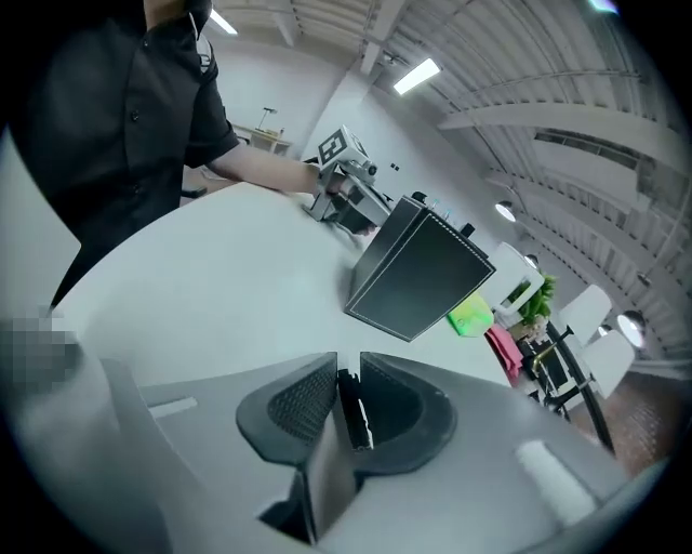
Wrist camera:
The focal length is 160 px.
Query: Distance of the dark box at <415, 271> from the lens in metres? Reply in plain English.
Result: Roughly 0.125 meters.
Query: Distance of the spot at <437, 254> from the lens in metres? Reply in plain English.
Result: Roughly 0.116 meters.
Query: Distance of the spot at <401, 176> from the lens in metres? Reply in plain English.
Result: Roughly 3.230 meters.
Query: Distance of the spot at <238, 334> from the lens in metres? Reply in plain English.
Result: Roughly 0.095 meters.
Query: Distance of the spot at <328, 148> from the lens in metres? Reply in plain English.
Result: Roughly 0.236 meters.
Query: Distance of the spot at <291, 143> from the lens in metres? Reply in plain English.
Result: Roughly 2.696 meters.
